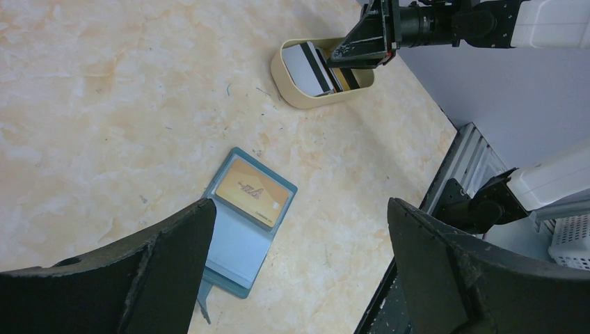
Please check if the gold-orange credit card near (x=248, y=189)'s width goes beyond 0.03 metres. Yes.
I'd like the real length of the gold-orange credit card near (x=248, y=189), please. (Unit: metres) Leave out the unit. 0.086
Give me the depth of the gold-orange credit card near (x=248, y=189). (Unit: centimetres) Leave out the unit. 38.1
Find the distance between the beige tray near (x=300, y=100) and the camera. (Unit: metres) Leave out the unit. 0.448
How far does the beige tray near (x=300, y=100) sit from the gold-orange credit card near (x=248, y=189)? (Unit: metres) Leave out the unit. 0.158
